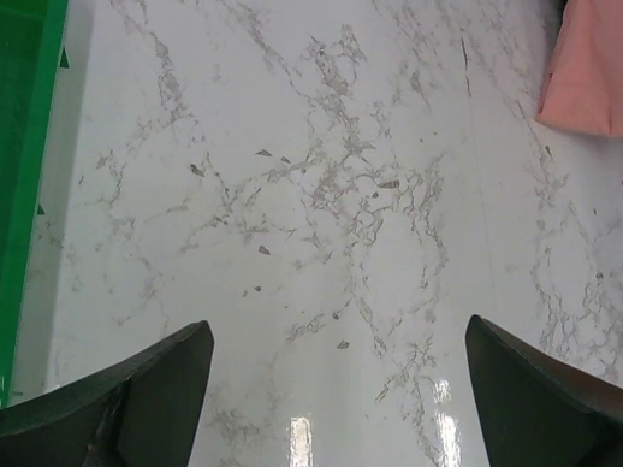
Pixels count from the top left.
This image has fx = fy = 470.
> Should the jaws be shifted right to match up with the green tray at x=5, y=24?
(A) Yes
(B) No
B
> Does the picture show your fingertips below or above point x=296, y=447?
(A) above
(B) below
A
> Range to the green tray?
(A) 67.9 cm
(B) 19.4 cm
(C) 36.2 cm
C
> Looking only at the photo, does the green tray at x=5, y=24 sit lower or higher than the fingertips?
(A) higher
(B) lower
A
